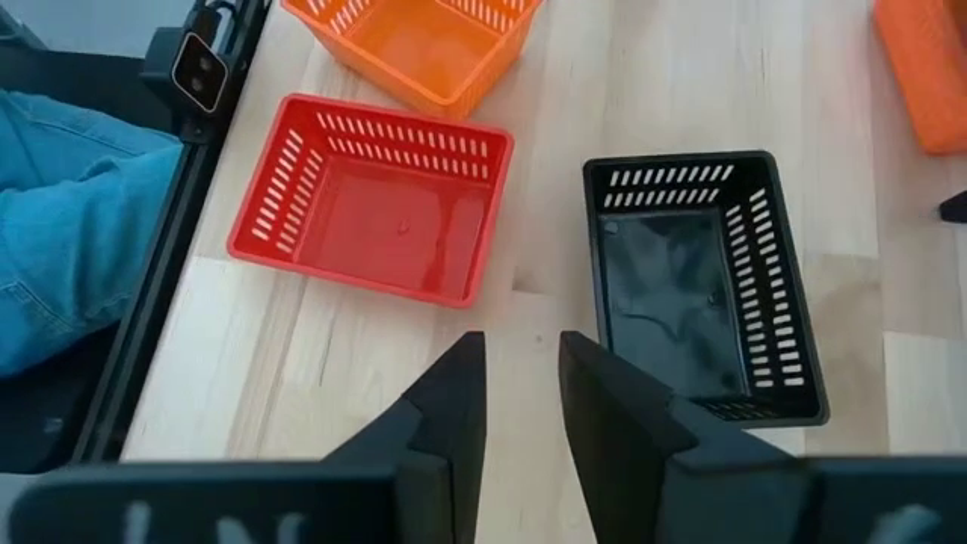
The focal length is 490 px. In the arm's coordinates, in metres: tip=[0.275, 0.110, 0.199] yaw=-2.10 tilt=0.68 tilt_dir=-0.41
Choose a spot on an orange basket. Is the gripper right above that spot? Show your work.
Orange basket: pixel (434, 47)
Where the gripper would land: (530, 405)
Offset right in the image ≈ -0.069 m
Offset up in the image ≈ 0.276 m
Image right, in the arm's axes = (cos(yaw), sin(yaw)) = (cos(-2.10), sin(-2.10)) = (-0.505, -0.863)
Image up, in the arm's axes = (-sin(yaw), cos(yaw)) = (0.863, -0.505)
Move = offset right * image right + offset up * image up = -0.069 * (-0.505, -0.863) + 0.276 * (0.863, -0.505) = (0.273, -0.080) m
New position = tip + move = (0.275, 0.110) + (0.273, -0.080) = (0.548, 0.030) m
Distance to move = sqrt(0.273^2 + (-0.080)^2) = 0.284 m
Lined up (within 0.02 m)? 0.284 >= 0.02, so no
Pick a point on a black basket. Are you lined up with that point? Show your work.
Black basket: pixel (703, 315)
Where the gripper would land: (530, 405)
Offset right in the image ≈ 0.114 m
Offset up in the image ≈ 0.055 m
Image right, in the arm's axes = (cos(yaw), sin(yaw)) = (cos(-2.10), sin(-2.10)) = (-0.505, -0.863)
Image up, in the arm's axes = (-sin(yaw), cos(yaw)) = (0.863, -0.505)
Move = offset right * image right + offset up * image up = 0.114 * (-0.505, -0.863) + 0.055 * (0.863, -0.505) = (-0.010, -0.126) m
New position = tip + move = (0.275, 0.110) + (-0.010, -0.126) = (0.265, -0.016) m
Distance to move = sqrt((-0.010)^2 + (-0.126)^2) = 0.126 m
Lined up (within 0.02 m)? 0.126 >= 0.02, so no
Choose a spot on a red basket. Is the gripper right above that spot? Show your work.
Red basket: pixel (367, 213)
Where the gripper would land: (530, 405)
Offset right in the image ≈ -0.112 m
Offset up in the image ≈ 0.132 m
Image right, in the arm's axes = (cos(yaw), sin(yaw)) = (cos(-2.10), sin(-2.10)) = (-0.505, -0.863)
Image up, in the arm's axes = (-sin(yaw), cos(yaw)) = (0.863, -0.505)
Move = offset right * image right + offset up * image up = -0.112 * (-0.505, -0.863) + 0.132 * (0.863, -0.505) = (0.170, 0.030) m
New position = tip + move = (0.275, 0.110) + (0.170, 0.030) = (0.445, 0.140) m
Distance to move = sqrt(0.170^2 + 0.030^2) = 0.173 m
Lined up (within 0.02 m)? 0.173 >= 0.02, so no
